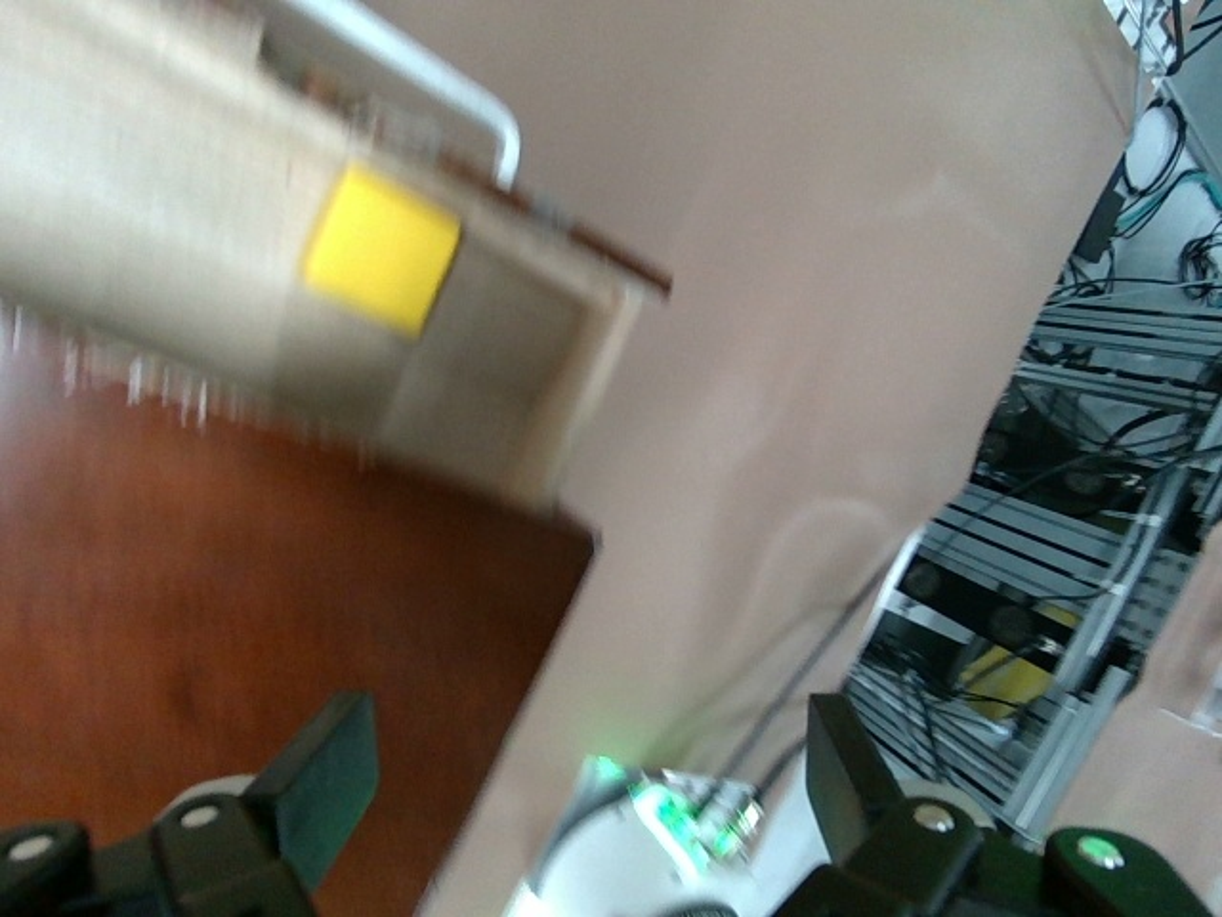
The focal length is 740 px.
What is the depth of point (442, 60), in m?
0.443
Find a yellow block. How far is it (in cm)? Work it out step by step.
Location: (382, 251)
Edge pixels: (320, 218), (444, 280)
Size in the image = sqrt((444 - 320)^2 + (280 - 218)^2) = 139 px
True size: about 5.4 cm
Distance from the camera = focal length * true size / size in the image = 740 * 5.4 / 139 = 28.7 cm
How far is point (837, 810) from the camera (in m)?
0.130
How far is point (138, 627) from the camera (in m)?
0.255
